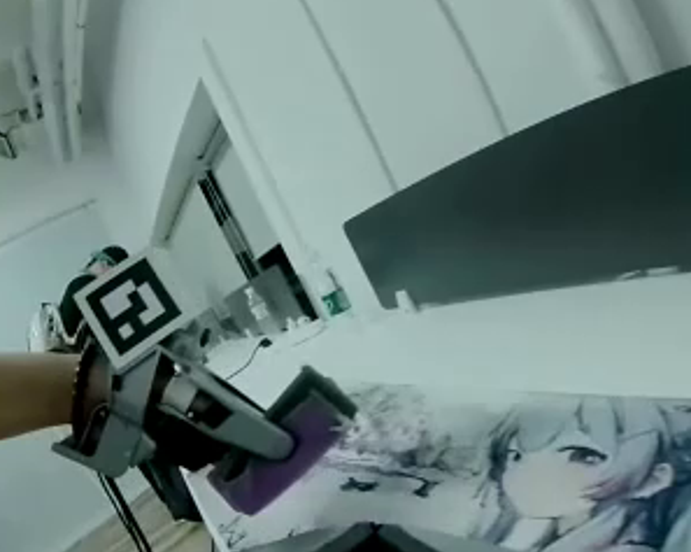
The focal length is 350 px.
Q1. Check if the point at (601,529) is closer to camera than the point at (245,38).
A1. yes

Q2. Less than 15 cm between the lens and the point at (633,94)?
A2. no

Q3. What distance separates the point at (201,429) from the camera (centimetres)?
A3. ~22.9 cm

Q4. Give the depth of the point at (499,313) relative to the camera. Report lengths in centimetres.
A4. ~54.6 cm

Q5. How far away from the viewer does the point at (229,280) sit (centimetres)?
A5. ~227.4 cm

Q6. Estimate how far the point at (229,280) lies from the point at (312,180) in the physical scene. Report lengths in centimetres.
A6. ~141.8 cm

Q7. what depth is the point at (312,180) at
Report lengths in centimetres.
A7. ~105.5 cm

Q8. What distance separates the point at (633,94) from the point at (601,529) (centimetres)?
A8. ~46.2 cm

